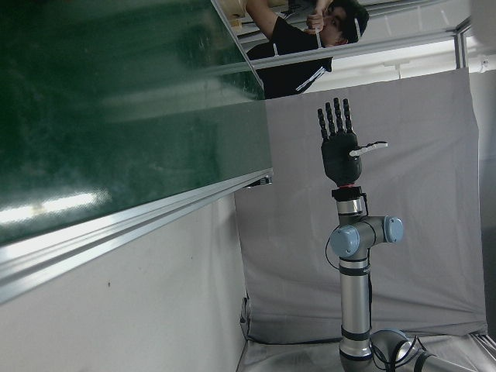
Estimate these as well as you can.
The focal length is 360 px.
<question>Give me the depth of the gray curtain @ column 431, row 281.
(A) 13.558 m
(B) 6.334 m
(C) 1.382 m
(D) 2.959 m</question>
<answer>(C) 1.382 m</answer>
